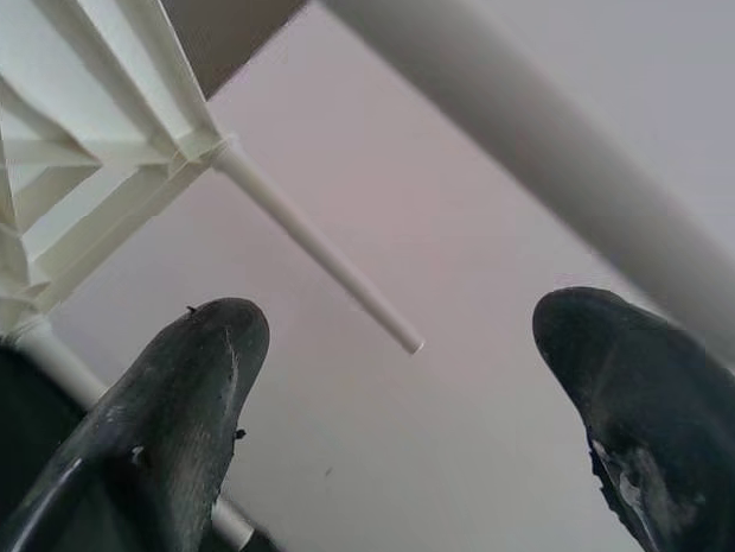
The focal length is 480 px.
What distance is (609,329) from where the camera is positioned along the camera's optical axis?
8.0 centimetres

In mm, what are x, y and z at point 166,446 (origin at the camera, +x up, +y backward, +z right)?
(-22, -61, -26)

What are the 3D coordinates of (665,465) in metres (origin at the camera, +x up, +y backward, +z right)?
(-0.026, -0.066, 0.041)

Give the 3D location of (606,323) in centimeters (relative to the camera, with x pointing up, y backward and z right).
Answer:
(-0.8, -8.1, 4.0)

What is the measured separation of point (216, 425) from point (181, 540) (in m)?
0.016

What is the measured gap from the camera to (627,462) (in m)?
0.073

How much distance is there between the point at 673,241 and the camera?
0.621 feet

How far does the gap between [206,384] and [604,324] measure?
0.214ft

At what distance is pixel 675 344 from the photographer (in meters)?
0.070

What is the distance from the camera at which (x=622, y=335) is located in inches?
3.03

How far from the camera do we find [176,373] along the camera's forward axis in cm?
6.8

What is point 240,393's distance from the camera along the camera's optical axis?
8.4 cm

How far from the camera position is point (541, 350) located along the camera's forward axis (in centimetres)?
9.8

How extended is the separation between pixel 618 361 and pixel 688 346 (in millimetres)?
10

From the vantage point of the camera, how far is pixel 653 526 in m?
0.068

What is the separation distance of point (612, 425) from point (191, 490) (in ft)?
0.210
